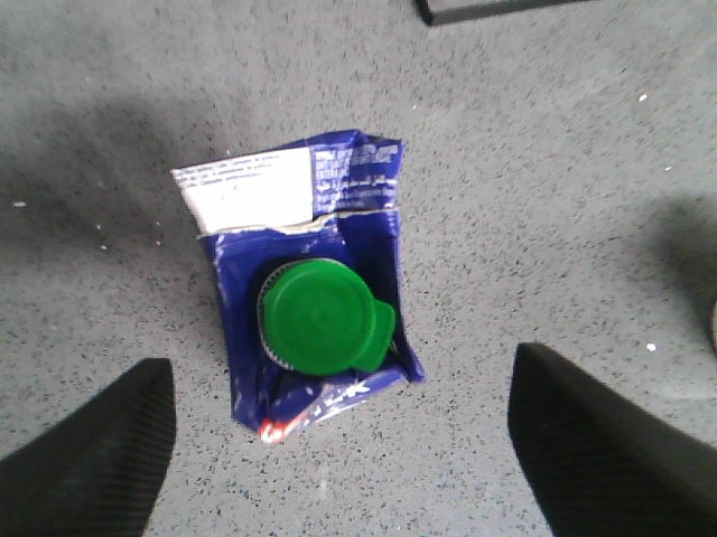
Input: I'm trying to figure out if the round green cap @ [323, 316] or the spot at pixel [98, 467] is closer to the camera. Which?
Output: The nearer one is the spot at pixel [98, 467].
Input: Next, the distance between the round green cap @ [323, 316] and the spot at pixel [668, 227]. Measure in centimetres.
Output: About 32.3 cm apart.
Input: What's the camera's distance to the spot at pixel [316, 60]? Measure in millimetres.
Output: Its depth is about 398 mm.
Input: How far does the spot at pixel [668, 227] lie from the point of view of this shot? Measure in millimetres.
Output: Estimated at 385 mm.
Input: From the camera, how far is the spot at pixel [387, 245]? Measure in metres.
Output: Somewhere near 0.159 m.
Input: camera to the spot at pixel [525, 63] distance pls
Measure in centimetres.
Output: 41.1 cm or so.
